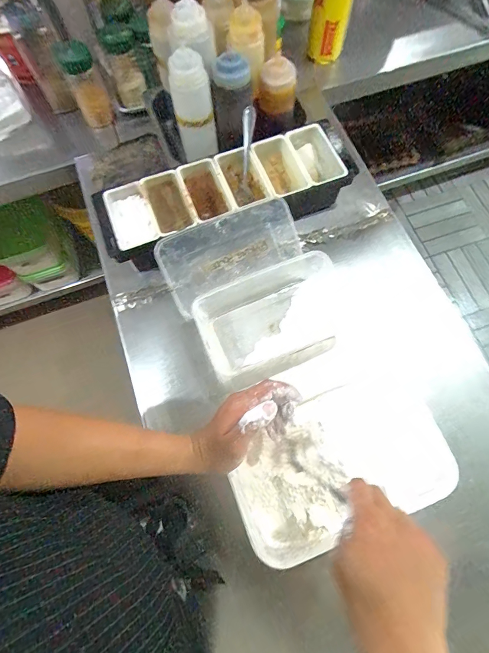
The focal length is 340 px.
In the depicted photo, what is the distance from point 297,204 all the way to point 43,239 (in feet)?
2.583

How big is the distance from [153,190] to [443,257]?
1.353 meters

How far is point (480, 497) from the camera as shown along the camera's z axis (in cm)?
55.7

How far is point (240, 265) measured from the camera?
642mm

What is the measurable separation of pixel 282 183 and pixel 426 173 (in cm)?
108.9

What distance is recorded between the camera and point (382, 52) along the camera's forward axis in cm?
98.3

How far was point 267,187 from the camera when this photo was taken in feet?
2.155

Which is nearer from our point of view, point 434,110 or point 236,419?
point 236,419

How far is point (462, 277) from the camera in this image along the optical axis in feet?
4.865

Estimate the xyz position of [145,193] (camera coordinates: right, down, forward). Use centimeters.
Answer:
(-18.7, -25.2, 64.6)

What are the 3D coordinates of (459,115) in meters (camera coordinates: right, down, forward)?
(0.800, -0.785, 1.274)

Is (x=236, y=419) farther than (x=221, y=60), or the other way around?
(x=221, y=60)

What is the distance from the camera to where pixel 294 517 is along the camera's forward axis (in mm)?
488

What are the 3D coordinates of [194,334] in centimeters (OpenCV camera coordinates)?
(-9.3, 1.5, 63.7)

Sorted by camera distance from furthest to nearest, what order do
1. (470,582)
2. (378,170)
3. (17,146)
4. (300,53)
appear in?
(378,170) → (300,53) → (17,146) → (470,582)

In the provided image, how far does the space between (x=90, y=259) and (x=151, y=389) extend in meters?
0.789

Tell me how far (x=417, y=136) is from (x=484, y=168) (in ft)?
1.650

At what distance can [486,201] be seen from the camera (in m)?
1.554

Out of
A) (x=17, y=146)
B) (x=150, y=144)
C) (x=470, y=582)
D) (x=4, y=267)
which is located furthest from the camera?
(x=4, y=267)

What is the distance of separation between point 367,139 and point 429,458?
4.209ft

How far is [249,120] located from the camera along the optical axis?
2.107 feet

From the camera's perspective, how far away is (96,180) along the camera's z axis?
73.2cm

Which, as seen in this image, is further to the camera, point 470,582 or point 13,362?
point 13,362
